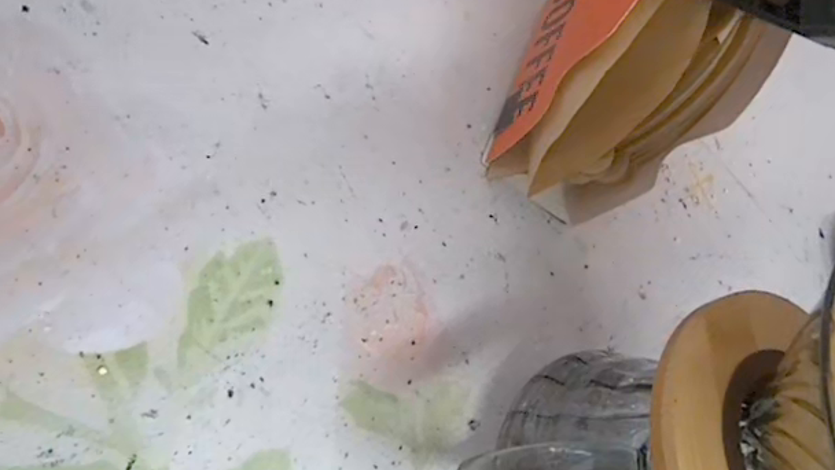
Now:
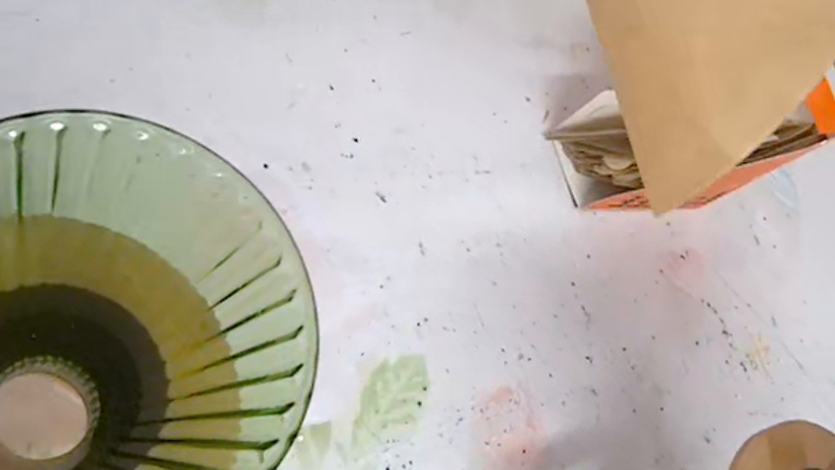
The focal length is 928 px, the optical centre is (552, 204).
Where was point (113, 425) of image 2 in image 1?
out of view
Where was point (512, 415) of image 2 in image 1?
[396, 300]
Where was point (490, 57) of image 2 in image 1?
out of view
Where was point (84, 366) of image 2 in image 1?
out of view
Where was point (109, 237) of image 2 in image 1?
out of view
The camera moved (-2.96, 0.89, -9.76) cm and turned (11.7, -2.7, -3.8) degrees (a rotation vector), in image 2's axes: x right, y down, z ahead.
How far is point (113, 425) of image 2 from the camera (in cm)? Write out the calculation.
In image 1: out of view, so can't triangulate
Depth ≈ 25.6 cm
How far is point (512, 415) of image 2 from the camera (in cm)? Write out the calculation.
In image 1: (396, 300)
Lens distortion: small, but non-square pixels can throw off triangulation
Depth ≈ 44.8 cm
